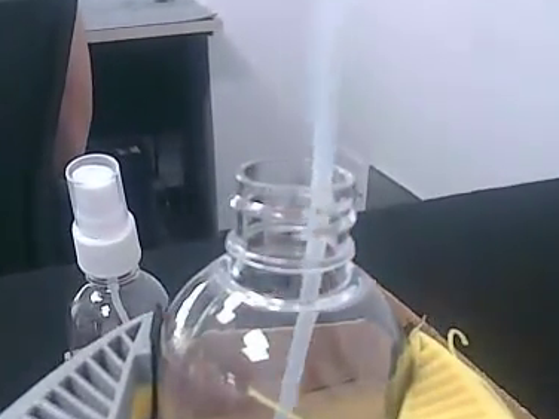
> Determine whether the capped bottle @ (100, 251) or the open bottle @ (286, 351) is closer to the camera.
open bottle
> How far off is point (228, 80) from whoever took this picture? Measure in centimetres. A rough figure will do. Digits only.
163
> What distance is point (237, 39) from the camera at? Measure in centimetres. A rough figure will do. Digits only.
160
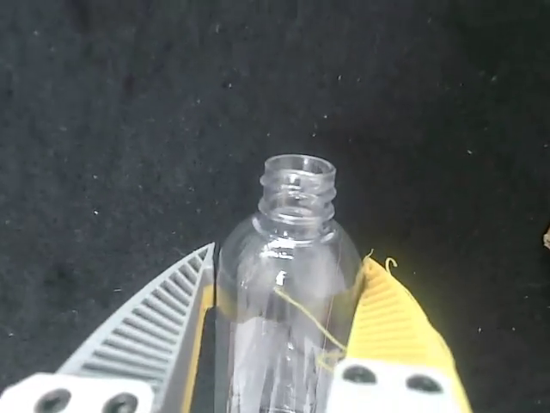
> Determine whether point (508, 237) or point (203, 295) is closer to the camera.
point (203, 295)
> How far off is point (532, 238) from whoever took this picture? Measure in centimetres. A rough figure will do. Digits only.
14
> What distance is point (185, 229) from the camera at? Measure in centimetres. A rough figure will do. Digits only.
14
